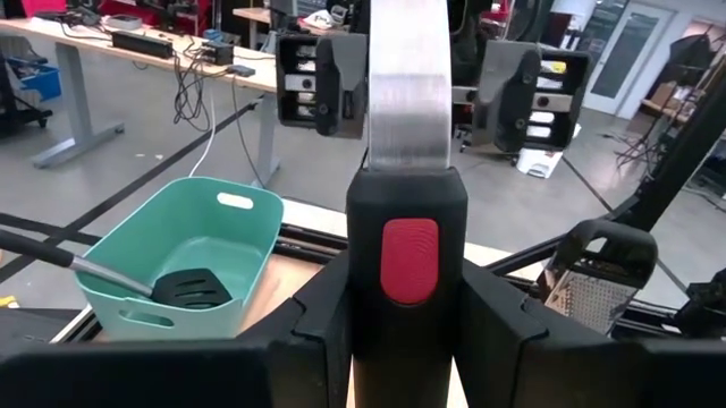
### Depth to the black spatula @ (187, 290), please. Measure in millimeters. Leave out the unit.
525

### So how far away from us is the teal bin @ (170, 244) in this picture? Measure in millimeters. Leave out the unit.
582

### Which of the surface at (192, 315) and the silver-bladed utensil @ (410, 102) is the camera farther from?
surface at (192, 315)

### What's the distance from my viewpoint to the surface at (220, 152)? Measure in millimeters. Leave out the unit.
2748

